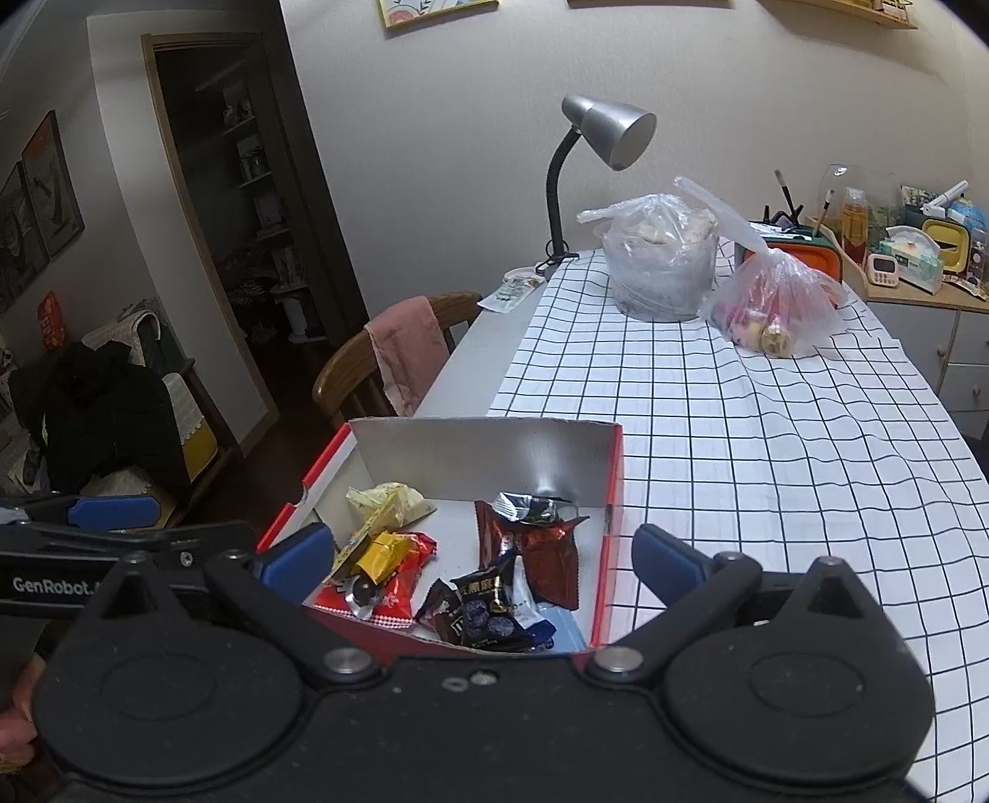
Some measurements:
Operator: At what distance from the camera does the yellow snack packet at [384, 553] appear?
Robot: 15.2 inches
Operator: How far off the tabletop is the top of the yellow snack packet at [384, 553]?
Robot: 2.3 inches
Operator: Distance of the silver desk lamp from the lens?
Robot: 25.7 inches
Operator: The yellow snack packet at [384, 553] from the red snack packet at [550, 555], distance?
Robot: 5.7 inches
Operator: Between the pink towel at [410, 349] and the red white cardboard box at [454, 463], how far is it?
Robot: 20.2 inches
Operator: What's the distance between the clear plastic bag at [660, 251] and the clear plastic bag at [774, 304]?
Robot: 8.2 inches
